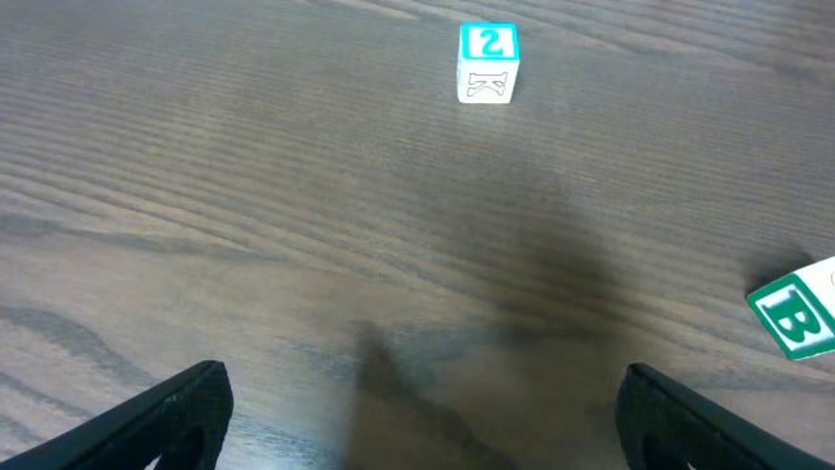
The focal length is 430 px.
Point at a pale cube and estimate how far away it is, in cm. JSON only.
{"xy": [488, 41], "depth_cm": 21.8}
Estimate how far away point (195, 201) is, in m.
0.208
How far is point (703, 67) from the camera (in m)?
0.251
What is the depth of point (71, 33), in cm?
26.7
